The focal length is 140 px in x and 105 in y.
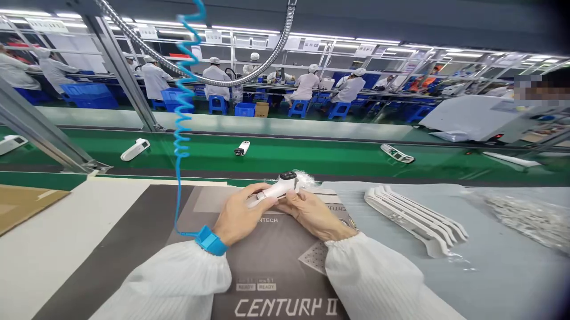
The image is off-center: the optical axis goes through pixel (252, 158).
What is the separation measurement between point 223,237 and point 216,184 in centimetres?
19.9

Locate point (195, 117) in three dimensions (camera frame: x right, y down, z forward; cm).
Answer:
(-138.2, -131.8, 334.7)

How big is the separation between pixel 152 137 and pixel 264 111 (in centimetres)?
278.7

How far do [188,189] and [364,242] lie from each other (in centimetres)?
37.2

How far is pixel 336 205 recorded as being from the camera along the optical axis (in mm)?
344

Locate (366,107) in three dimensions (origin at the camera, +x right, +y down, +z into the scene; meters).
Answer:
(4.115, -2.431, 4.986)

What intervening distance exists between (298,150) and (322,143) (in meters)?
0.123

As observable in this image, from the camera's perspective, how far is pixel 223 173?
43.3 cm

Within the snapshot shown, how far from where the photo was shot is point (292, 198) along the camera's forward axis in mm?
265

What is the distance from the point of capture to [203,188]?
366 mm

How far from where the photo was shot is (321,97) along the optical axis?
4368mm

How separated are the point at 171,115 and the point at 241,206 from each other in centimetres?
361.8

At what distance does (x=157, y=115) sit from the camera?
3035 mm

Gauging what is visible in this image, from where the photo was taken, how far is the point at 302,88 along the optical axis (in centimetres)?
306.6

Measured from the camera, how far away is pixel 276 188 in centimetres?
28.2

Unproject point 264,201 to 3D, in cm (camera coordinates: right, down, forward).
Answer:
(2.2, 10.9, 26.4)

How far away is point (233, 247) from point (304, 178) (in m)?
0.260

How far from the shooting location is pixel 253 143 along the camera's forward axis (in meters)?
0.624
